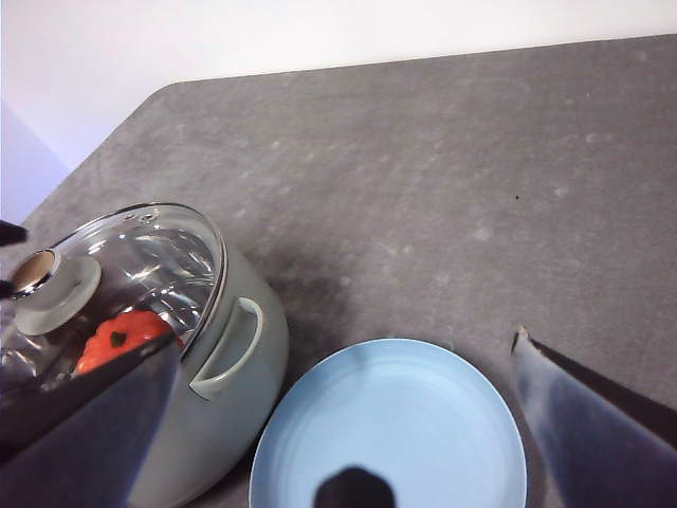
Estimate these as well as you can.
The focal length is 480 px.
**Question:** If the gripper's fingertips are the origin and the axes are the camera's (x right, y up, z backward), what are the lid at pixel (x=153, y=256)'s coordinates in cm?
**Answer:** (-18.7, 2.2, -33.0)

